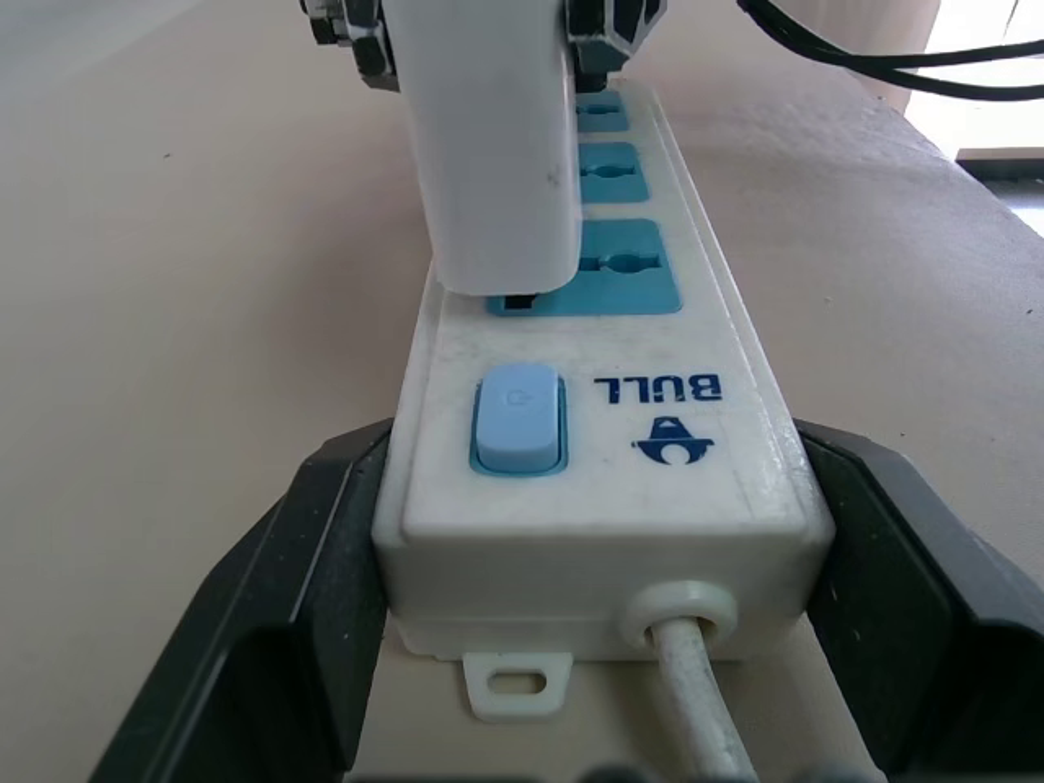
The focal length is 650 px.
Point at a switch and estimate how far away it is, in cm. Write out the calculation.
Location: (516, 416)
Endpoints: (475, 419), (561, 419)
Apparent size = 561 - 475 = 86 px
Actual size ~ 1.2 cm
Depth = focal length * actual size / apparent size = 650 * 1.2 / 86 = 9.1 cm
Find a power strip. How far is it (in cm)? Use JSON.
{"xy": [682, 509], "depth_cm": 7.8}
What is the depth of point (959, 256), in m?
0.173
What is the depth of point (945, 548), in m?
0.064
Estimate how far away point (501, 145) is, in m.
0.084
